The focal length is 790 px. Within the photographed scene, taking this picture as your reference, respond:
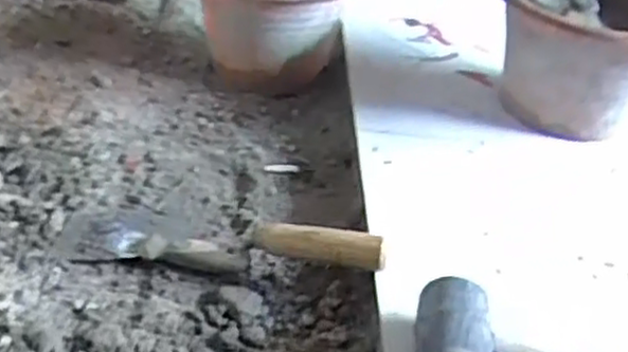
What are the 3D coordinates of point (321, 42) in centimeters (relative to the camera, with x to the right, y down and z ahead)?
(1.0, -18.9, 111.8)

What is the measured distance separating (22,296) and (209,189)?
0.26 m

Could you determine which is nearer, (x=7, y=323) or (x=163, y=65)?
(x=7, y=323)

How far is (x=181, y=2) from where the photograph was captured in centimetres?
136.6

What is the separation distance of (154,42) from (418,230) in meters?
0.56

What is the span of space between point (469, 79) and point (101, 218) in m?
0.56

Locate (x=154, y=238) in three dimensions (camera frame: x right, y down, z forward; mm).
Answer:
(-169, 66, 822)

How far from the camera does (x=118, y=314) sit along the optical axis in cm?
73.4

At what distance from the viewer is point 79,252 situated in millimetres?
796

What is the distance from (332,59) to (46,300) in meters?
0.59

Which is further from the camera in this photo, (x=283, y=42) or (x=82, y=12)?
(x=82, y=12)

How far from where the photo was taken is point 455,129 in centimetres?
100.9

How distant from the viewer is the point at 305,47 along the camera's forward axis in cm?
110.7

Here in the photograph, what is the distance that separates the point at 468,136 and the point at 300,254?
326mm

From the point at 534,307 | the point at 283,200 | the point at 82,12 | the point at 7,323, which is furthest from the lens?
the point at 82,12

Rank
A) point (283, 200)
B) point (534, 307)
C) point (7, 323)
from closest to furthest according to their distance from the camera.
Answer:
1. point (7, 323)
2. point (534, 307)
3. point (283, 200)

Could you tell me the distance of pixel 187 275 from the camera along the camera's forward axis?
792 millimetres

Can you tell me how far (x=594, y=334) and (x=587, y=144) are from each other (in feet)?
1.16

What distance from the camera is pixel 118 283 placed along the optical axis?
2.542ft

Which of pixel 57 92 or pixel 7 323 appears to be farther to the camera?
pixel 57 92

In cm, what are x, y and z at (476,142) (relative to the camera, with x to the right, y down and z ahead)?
(19.6, -4.2, 98.5)

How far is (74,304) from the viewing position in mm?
741

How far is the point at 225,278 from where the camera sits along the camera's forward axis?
79.6cm
